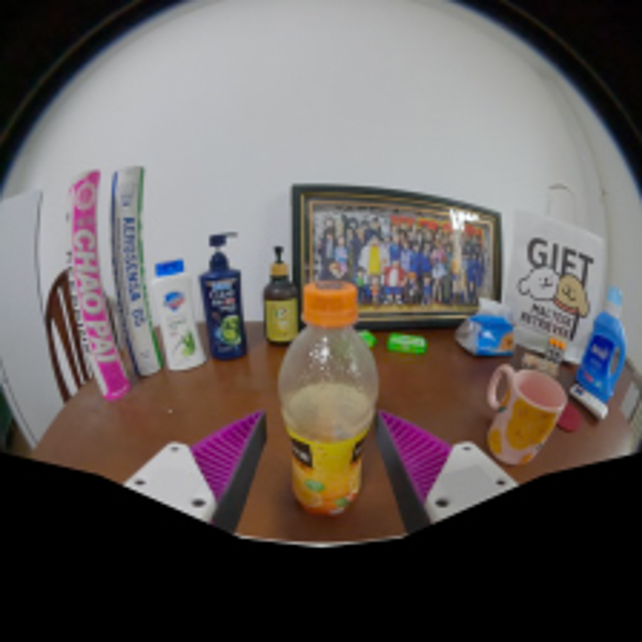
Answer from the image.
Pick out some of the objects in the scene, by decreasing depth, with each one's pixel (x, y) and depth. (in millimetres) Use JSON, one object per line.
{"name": "framed group photo", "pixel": [411, 259], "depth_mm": 593}
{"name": "green box", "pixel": [399, 342], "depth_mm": 509}
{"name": "blue tissue pack", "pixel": [480, 333], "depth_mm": 464}
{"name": "dark blue pump bottle", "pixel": [222, 285], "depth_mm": 420}
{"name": "white lotion bottle", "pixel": [173, 288], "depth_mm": 373}
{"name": "orange juice bottle", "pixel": [328, 379], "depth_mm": 135}

